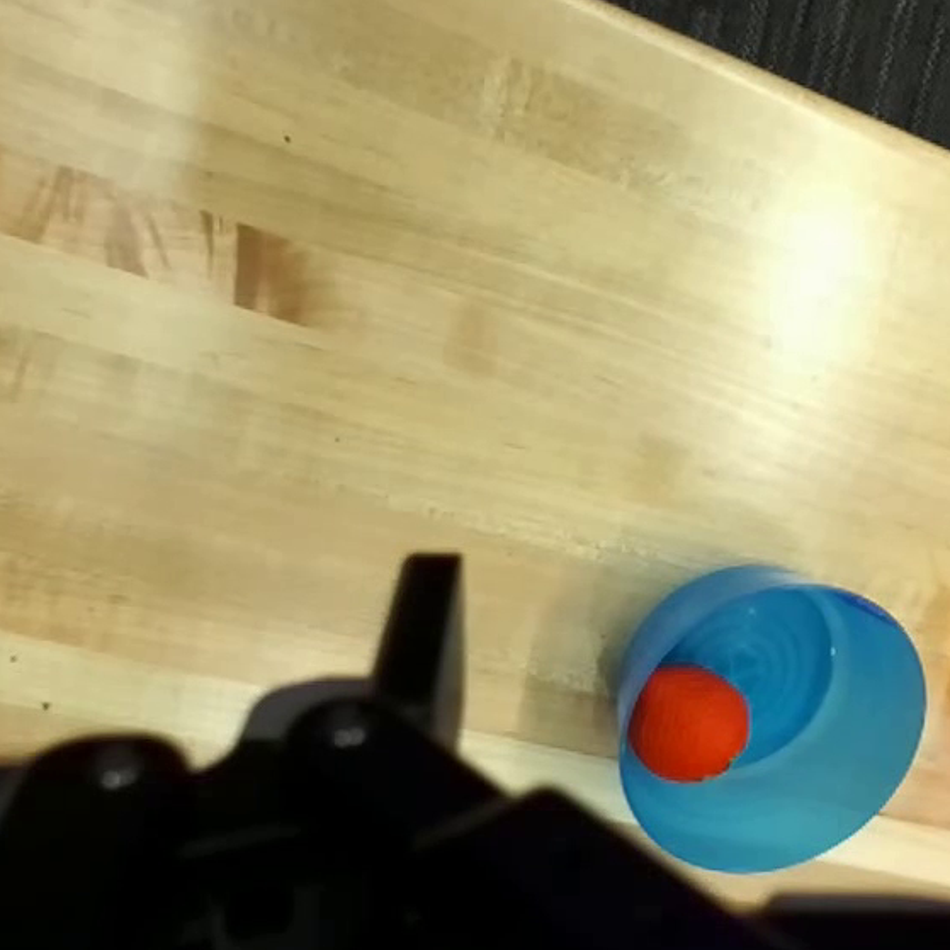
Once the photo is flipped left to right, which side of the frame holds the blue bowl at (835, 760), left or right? Left.
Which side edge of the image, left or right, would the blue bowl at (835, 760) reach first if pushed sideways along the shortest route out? Right.
